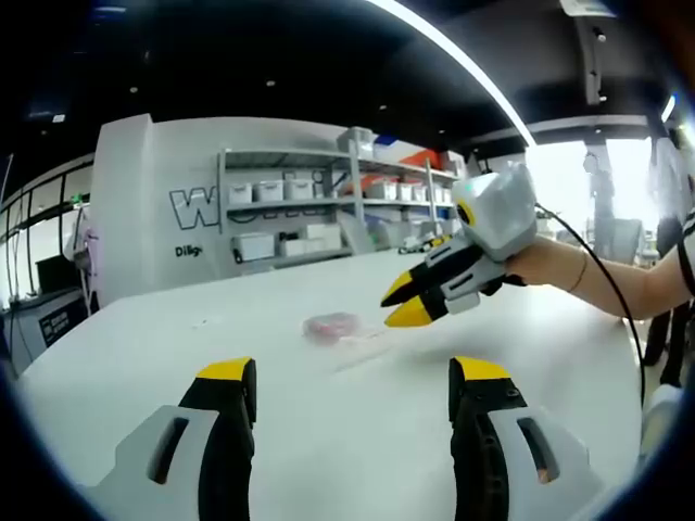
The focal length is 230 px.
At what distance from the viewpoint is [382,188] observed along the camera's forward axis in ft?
10.07

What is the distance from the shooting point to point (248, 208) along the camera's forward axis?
228.9 centimetres

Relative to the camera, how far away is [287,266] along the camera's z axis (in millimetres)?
2484

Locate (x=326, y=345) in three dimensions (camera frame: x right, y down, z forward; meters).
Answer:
(-0.035, 0.119, 0.304)

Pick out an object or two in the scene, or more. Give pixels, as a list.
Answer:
- white table (130, 358)
- forearm (593, 284)

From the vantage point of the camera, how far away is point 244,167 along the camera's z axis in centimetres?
258.1

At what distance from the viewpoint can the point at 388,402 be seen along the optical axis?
0.18 m

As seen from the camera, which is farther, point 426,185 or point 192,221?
point 426,185

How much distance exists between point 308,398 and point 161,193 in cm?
308.3

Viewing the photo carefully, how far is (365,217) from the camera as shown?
3507mm

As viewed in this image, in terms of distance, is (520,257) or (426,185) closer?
(520,257)

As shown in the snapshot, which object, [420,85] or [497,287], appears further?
[420,85]

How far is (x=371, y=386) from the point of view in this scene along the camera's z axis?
204 millimetres

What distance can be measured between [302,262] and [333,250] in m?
0.40

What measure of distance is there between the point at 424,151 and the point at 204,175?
13.477 feet

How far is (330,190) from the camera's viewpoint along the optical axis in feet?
10.93

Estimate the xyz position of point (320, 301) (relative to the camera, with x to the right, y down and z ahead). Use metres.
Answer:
(-0.071, 0.094, 0.522)

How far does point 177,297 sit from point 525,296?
1.00 meters
